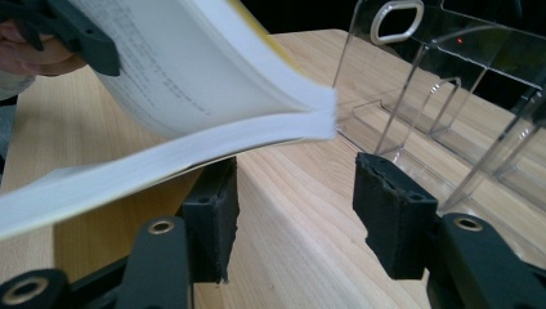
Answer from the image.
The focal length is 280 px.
(1) The point at (21, 156) or the point at (498, 139): which one is farther away from the camera?
a: the point at (498, 139)
b: the point at (21, 156)
Solution: b
(2) Find the depth of the point at (59, 31).
a: 16 inches
b: 6 inches
c: 9 inches
d: 27 inches
Solution: b
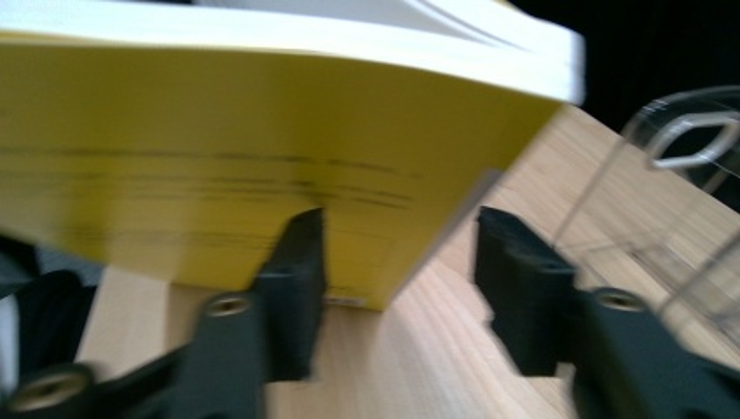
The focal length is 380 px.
(3) The point at (135, 81) or the point at (217, 325): which one is farther away from the camera?
a: the point at (135, 81)
b: the point at (217, 325)
Solution: a
(4) Find the depth of the point at (693, 67).
a: 47 inches
b: 21 inches
Solution: a
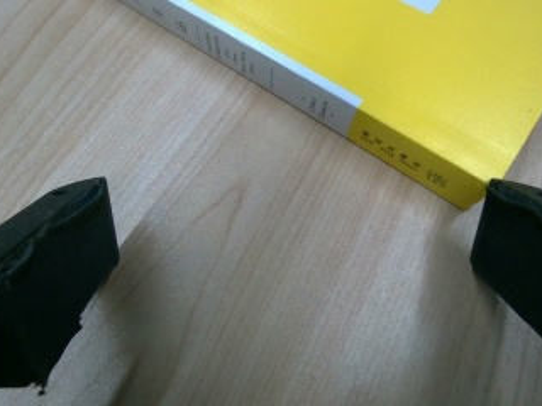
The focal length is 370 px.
(5) The point at (53, 242) or the point at (221, 71): which one is farther away from the camera?
a: the point at (221, 71)
b: the point at (53, 242)
Solution: a
(6) Find the depth of the point at (524, 369).
a: 2 inches
b: 3 inches
c: 7 inches
Solution: b
